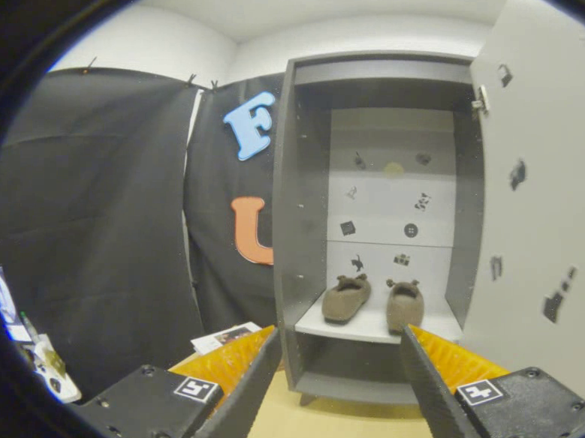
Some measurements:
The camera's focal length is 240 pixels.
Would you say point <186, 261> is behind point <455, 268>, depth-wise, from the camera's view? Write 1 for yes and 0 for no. 1
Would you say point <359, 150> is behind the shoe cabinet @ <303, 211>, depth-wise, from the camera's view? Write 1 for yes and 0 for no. 1
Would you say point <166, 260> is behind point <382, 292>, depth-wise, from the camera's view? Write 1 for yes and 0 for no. 1
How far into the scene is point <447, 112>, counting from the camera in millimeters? Approx. 509 mm.
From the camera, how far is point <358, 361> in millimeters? Approx. 543 mm.
